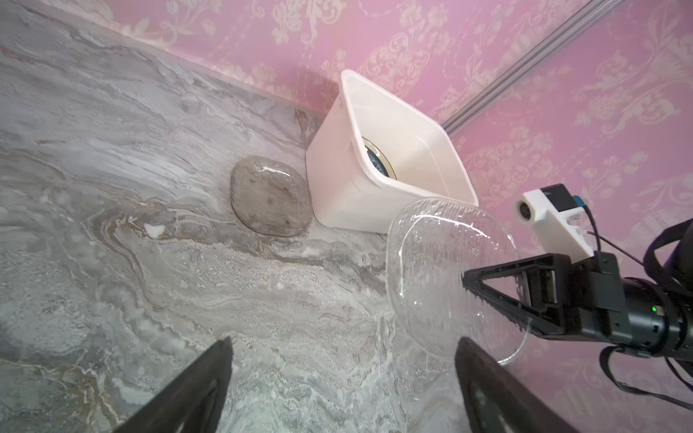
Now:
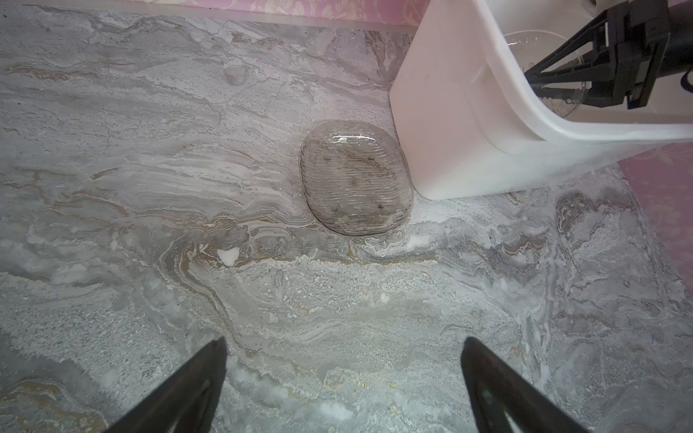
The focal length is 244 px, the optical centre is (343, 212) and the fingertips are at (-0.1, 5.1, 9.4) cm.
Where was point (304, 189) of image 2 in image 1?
[230, 197]
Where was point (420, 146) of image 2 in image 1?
[320, 186]
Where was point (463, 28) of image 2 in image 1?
[343, 121]
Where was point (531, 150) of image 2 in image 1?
[376, 193]
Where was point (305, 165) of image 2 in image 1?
[234, 180]
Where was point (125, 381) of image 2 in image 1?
[22, 313]
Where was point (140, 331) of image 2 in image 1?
[50, 273]
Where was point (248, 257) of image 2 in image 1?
[171, 234]
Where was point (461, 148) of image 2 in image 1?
[340, 187]
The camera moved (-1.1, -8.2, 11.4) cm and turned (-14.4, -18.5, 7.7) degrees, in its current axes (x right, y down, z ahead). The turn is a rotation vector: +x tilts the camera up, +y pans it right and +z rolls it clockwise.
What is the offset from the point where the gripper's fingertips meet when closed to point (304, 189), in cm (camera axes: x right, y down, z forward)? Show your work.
In image 1: (230, 197)
Lens distortion: small
With the camera's turn undone = (230, 197) rotated by (14.4, 18.5, -7.7) degrees = (309, 147)
Parallax in y = 147 - 189 = -42 px
Pixels from centre = 147 - 212 = -65 px
Depth = (focal length × move down - pixels from centre × move ahead) / parallax = (244 × (-8.2) - (-65) × 11.4) / (-42) = (-2000.8 - (-741)) / (-42) = -1259.8 / (-42) = 30.0 cm
Right of the camera ≈ -4.9 cm
Down from the camera ≈ -2.6 cm
Offset = (right, down, depth) - fingertips = (-4.9, -2.6, 30.0) - (-0.1, 5.1, 9.4) = (-4.8, -7.7, 20.6) cm
Between the fingers? no
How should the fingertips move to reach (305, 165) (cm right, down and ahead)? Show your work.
In image 1: (234, 180)
Lens distortion: small
With the camera's turn undone = (234, 180) rotated by (14.4, 18.5, -7.7) degrees = (309, 129)
Parallax in y = 129 - 165 = -36 px
Pixels from centre = 129 - 212 = -83 px
Depth = (focal length × move down - pixels from centre × move ahead) / parallax = (244 × (-8.2) - (-83) × 11.4) / (-36) = (-2000.8 - (-946.2)) / (-36) = -1054.6 / (-36) = 29.3 cm
Right of the camera ≈ -4.6 cm
Down from the camera ≈ -5.3 cm
Offset = (right, down, depth) - fingertips = (-4.6, -5.3, 29.3) - (-0.1, 5.1, 9.4) = (-4.5, -10.4, 19.9) cm
Between the fingers? no
